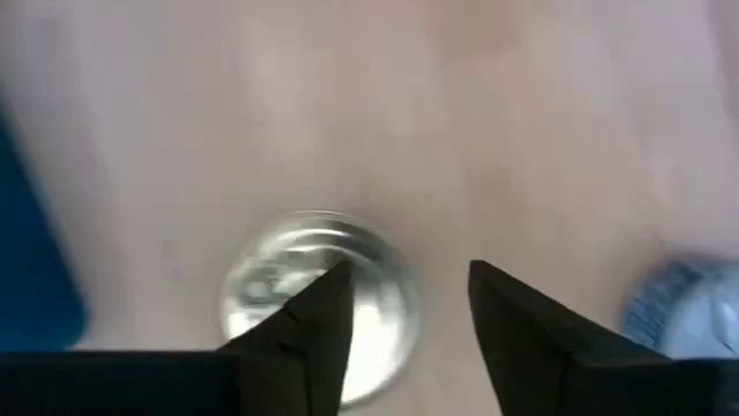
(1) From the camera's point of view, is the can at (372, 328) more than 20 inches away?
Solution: No
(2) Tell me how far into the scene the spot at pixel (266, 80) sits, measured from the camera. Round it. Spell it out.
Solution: Eight inches
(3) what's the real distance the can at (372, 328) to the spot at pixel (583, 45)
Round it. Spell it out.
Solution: Eight inches
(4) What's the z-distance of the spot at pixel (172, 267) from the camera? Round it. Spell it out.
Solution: Eight inches
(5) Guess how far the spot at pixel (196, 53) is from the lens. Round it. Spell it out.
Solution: Eight inches
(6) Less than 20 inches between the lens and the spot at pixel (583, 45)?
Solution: Yes
